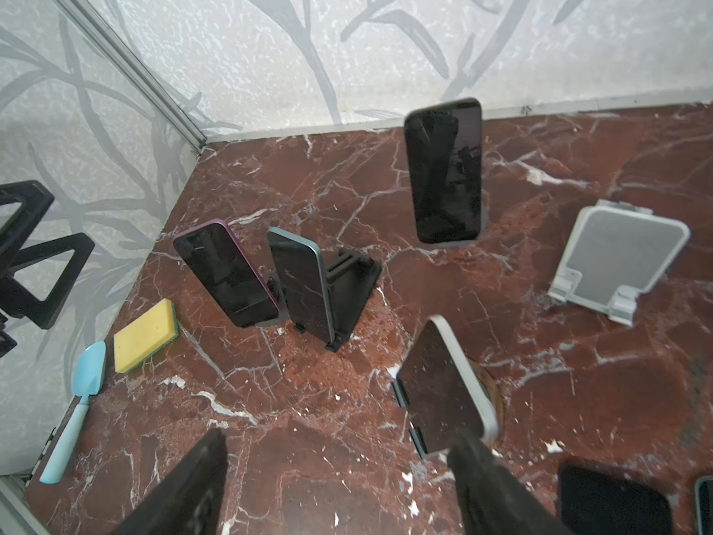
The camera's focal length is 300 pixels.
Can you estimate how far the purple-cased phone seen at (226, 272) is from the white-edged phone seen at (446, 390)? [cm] 27.6cm
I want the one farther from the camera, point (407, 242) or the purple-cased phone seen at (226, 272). point (407, 242)
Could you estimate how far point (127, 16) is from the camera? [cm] 51.5cm
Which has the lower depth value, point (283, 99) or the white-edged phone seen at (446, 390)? the white-edged phone seen at (446, 390)
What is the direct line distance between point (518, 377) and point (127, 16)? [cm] 79.7cm
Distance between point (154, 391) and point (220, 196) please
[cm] 35.3cm
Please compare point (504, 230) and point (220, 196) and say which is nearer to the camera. point (504, 230)
